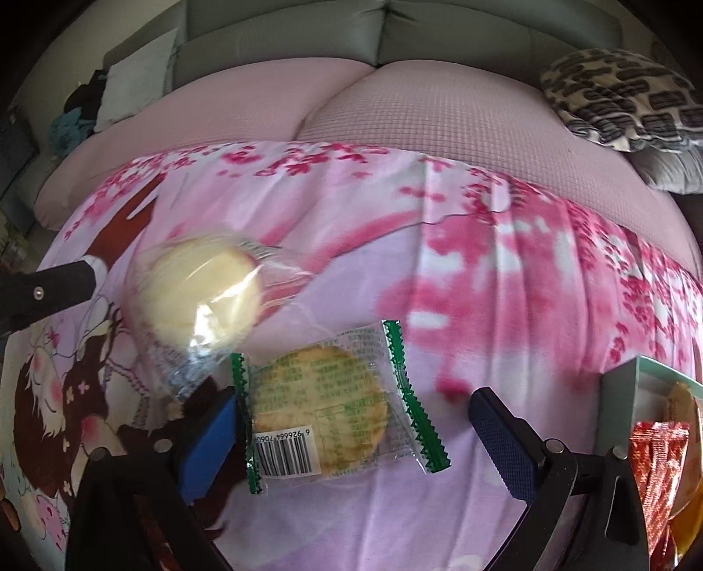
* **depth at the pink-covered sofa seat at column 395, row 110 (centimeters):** 24
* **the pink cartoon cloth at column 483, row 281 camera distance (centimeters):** 13
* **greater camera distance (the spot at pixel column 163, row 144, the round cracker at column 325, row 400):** spot at pixel column 163, row 144
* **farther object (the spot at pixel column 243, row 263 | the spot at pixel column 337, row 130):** spot at pixel column 337, row 130
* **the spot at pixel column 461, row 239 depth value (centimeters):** 15
